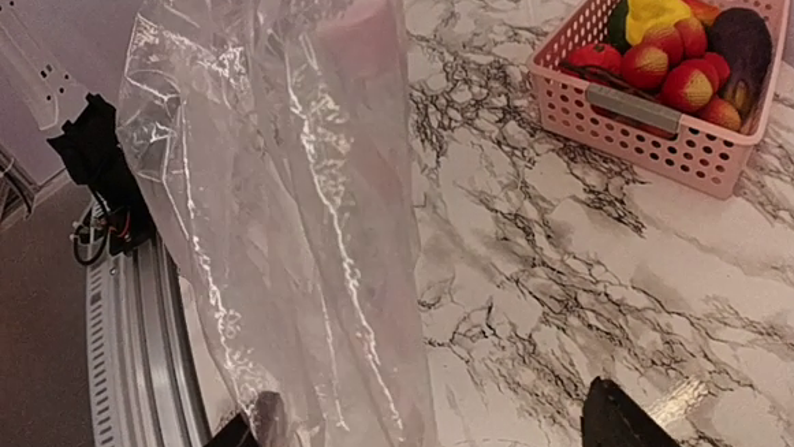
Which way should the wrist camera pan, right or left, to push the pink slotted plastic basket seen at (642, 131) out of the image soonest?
Left
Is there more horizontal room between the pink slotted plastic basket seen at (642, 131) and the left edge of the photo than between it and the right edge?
Yes
